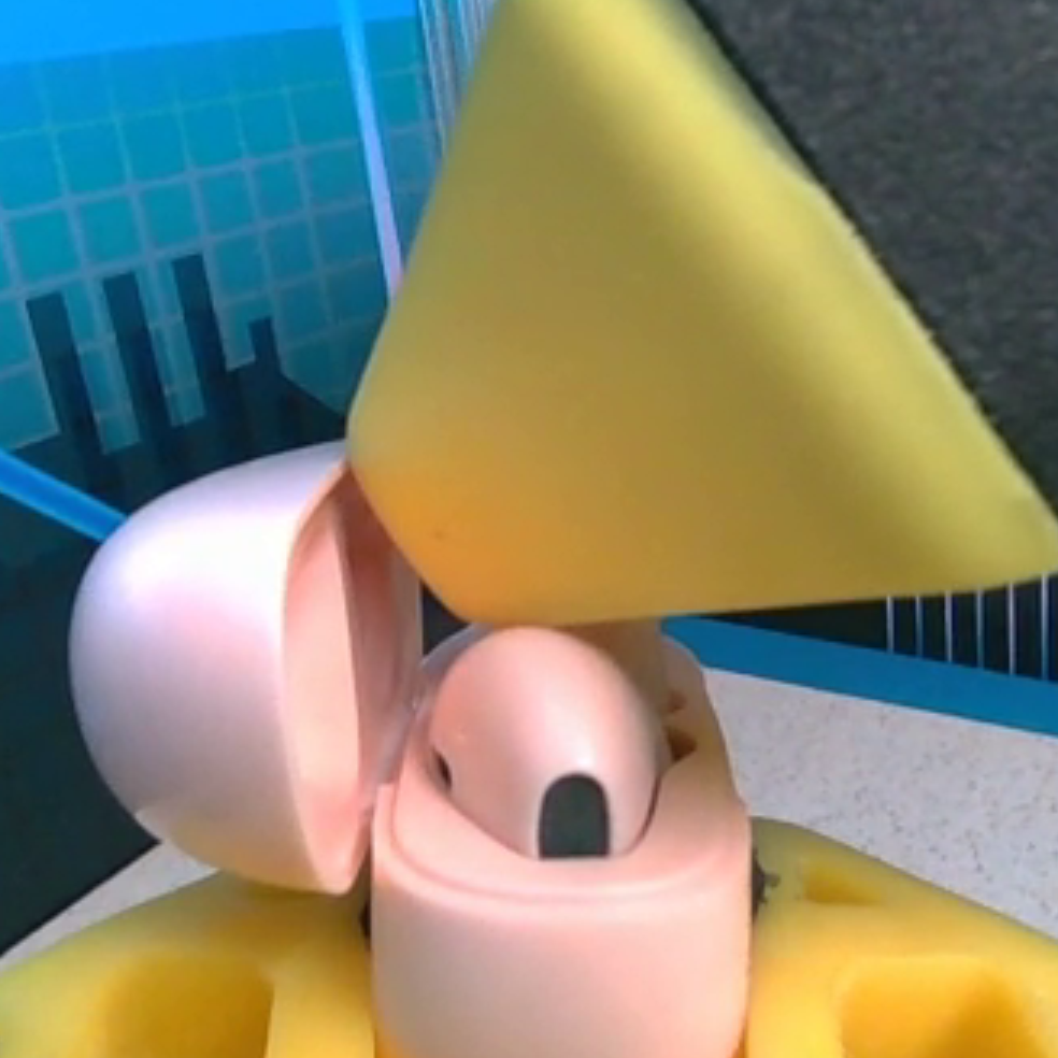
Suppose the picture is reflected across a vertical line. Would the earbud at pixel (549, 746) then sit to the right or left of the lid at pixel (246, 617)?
left
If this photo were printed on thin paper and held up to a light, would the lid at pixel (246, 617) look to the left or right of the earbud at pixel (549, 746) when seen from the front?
left
